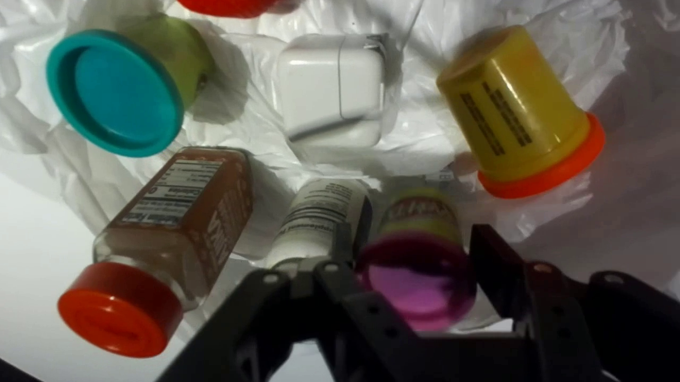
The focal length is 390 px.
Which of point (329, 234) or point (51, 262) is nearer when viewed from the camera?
point (329, 234)

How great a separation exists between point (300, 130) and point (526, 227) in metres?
0.120

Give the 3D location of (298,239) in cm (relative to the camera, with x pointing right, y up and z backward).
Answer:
(-1.9, -2.0, -17.1)

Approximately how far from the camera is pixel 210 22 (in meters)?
0.181

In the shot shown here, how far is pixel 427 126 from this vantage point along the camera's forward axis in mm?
189

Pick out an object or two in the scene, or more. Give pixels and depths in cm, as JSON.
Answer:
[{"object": "orange-lidded yellow cup", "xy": [509, 112], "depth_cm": 14.5}, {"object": "teal-lidded cup", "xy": [116, 96], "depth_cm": 15.6}, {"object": "white block", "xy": [329, 90], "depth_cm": 16.2}, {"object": "red-capped bottle", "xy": [176, 213], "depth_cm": 17.5}, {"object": "pink-lidded cup", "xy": [419, 292], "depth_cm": 15.2}, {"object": "white bottle", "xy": [313, 217], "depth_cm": 18.2}]

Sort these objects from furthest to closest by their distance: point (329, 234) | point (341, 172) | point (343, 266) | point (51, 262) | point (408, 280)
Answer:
point (51, 262) > point (341, 172) > point (329, 234) > point (408, 280) > point (343, 266)

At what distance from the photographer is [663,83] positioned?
161 mm

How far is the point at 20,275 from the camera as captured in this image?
0.344 metres

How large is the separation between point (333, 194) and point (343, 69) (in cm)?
6.5

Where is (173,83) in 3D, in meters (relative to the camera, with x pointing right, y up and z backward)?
(-0.065, 0.042, -0.150)

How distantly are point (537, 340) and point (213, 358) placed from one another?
0.232ft

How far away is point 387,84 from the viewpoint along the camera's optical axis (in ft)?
0.591

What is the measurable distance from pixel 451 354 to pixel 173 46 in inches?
6.15

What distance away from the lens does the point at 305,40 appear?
17.0 cm

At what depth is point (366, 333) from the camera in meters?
0.087

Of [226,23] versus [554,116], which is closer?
[554,116]

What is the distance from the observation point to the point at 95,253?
0.535 feet
